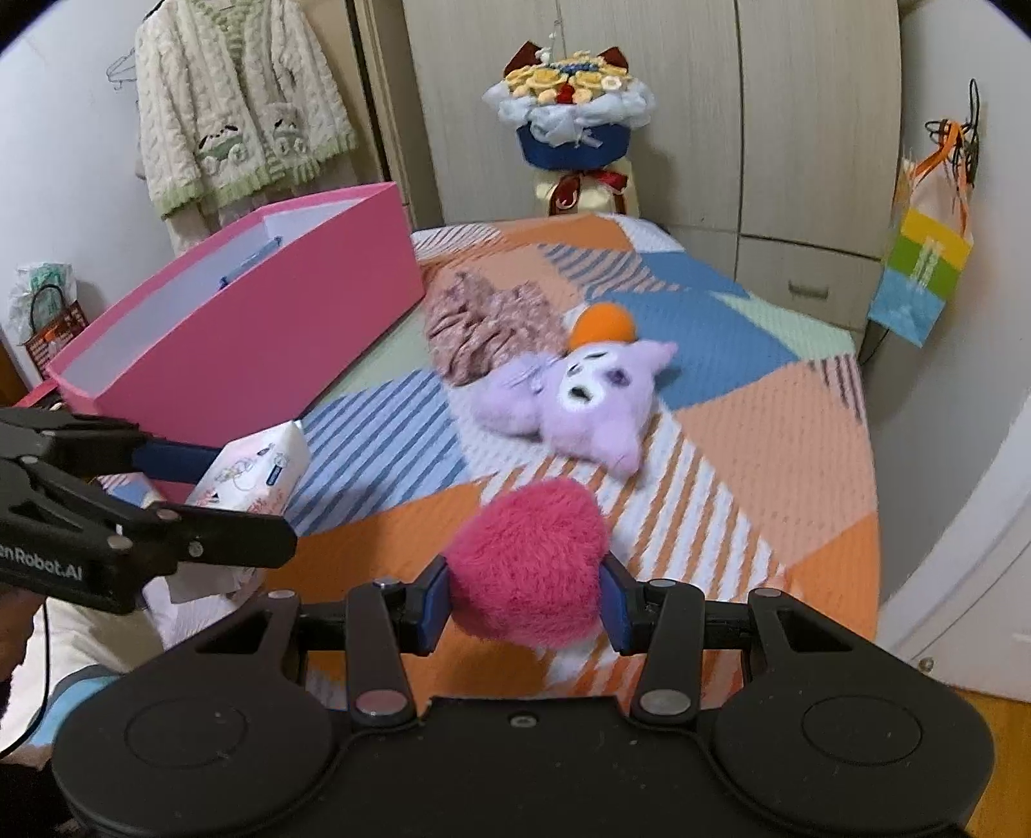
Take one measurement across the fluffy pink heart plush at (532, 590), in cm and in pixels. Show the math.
True size ≈ 4.7 cm
Edges: (519, 489), (540, 646)
Size in the image = √((540 − 519)² + (646 − 489)²) = 158 px
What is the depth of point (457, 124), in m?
0.89
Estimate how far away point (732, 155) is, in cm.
76.0
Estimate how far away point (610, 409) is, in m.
0.23
